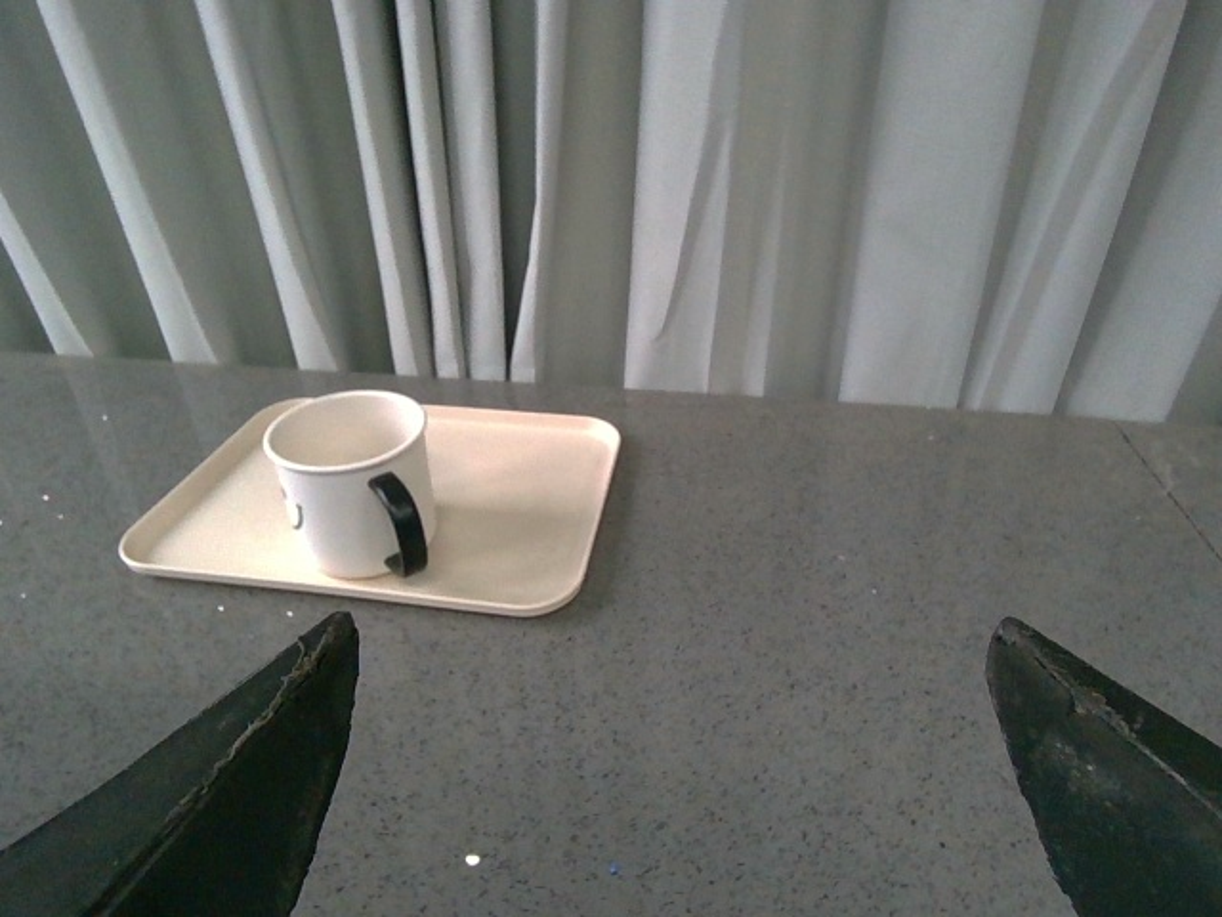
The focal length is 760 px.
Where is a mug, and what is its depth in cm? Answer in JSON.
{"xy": [346, 449], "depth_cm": 50.3}
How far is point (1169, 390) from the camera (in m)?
0.609
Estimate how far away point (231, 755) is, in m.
0.071
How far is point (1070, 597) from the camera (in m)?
0.460
